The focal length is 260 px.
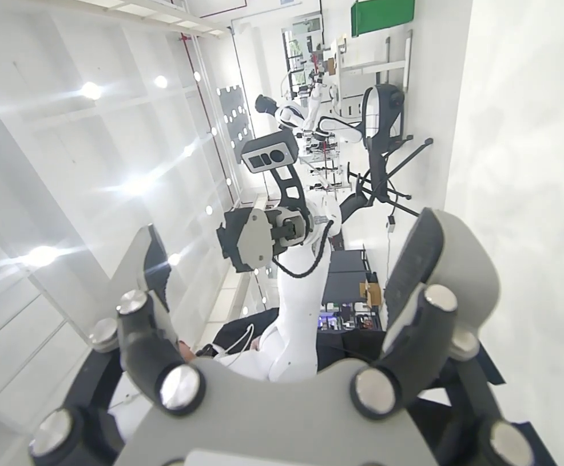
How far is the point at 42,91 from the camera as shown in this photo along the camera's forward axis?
11.039 ft

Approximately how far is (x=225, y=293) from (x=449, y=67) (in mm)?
6483

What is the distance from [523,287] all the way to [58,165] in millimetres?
4911

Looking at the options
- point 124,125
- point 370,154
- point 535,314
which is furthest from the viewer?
point 124,125

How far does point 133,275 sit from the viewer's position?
0.297 ft

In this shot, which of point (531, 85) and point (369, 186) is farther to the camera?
point (369, 186)

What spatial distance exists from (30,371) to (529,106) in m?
5.372

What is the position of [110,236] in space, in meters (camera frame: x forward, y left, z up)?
(4.285, 2.890, -0.027)

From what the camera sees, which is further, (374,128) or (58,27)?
(58,27)

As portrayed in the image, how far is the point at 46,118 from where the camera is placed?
3419 mm

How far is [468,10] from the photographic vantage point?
128.2 centimetres

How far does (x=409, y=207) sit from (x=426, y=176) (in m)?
0.537

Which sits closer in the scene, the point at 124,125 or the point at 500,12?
the point at 500,12

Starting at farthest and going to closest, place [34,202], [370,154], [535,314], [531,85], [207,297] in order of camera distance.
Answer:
[207,297]
[34,202]
[370,154]
[535,314]
[531,85]

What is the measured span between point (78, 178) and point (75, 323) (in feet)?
7.437

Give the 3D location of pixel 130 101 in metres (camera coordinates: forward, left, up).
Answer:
(4.467, 2.824, 2.467)

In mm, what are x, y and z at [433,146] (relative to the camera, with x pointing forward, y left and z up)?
(1903, -1168, 671)

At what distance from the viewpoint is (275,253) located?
10.58 inches

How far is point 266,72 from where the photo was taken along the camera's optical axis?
5.969m

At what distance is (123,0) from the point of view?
3.937 metres

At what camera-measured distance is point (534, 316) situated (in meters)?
0.269

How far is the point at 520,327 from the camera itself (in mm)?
292

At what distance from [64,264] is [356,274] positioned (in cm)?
494.1
